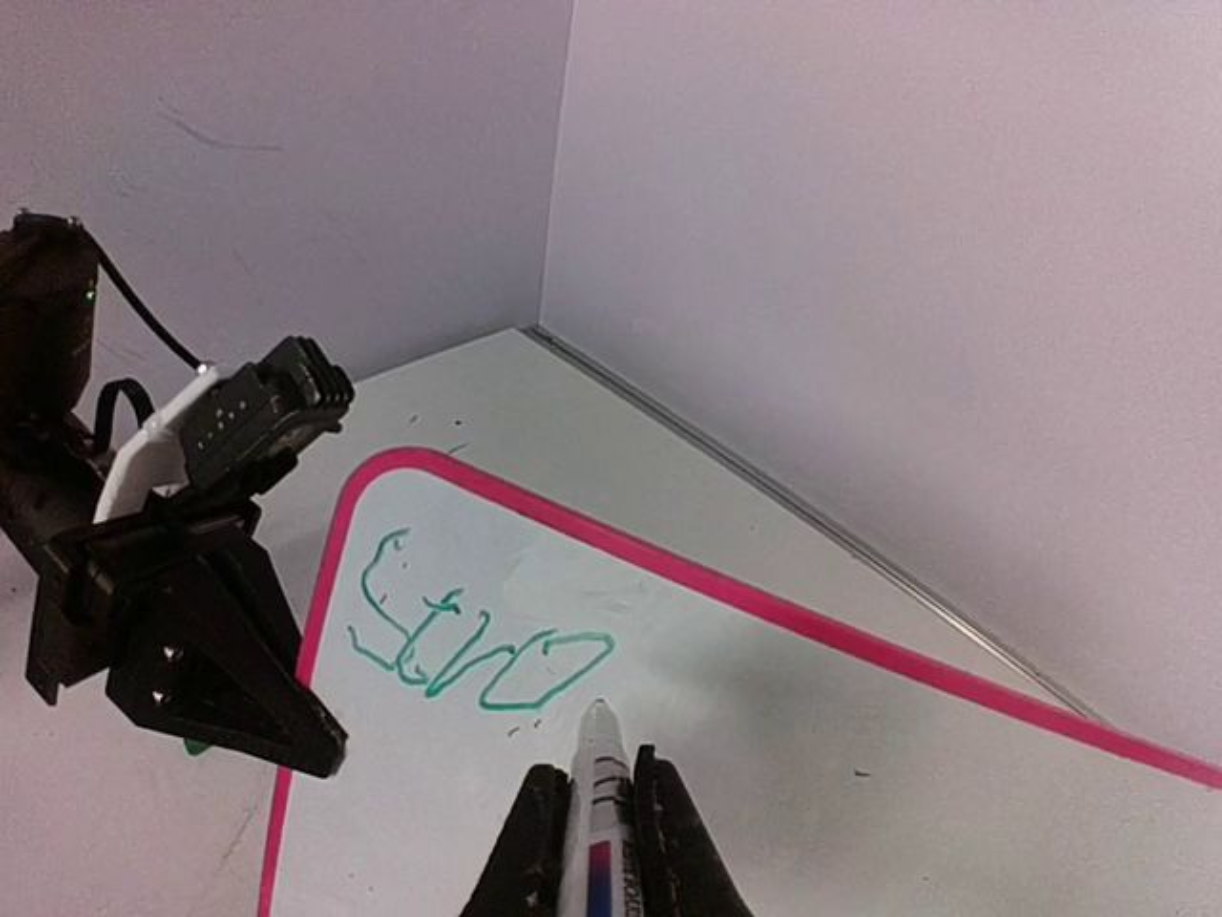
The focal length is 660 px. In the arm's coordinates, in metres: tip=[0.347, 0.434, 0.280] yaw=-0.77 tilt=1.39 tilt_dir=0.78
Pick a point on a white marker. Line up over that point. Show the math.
White marker: pixel (602, 791)
Where the gripper would land: (612, 788)
Gap right in the picture ≈ -0.004 m
Gap up in the picture ≈ -0.006 m
Picture right, in the arm's axes = (cos(yaw), sin(yaw)) = (cos(-0.77), sin(-0.77)) = (0.718, -0.696)
Picture up, in the arm's axes = (-sin(yaw), cos(yaw)) = (0.696, 0.718)
Move = gap right × picture right + gap up × picture up = -0.004 × (0.718, -0.696) + (-0.006) × (0.696, 0.718) = (-0.007, -0.002) m
Target = tip + move = (0.347, 0.434) + (-0.007, -0.002) = (0.340, 0.432) m
Length of the move = √((-0.007)² + (-0.002)²) = 0.007 m
Already lined up (within 0.02 m)? 0.007 < 0.02, so yes
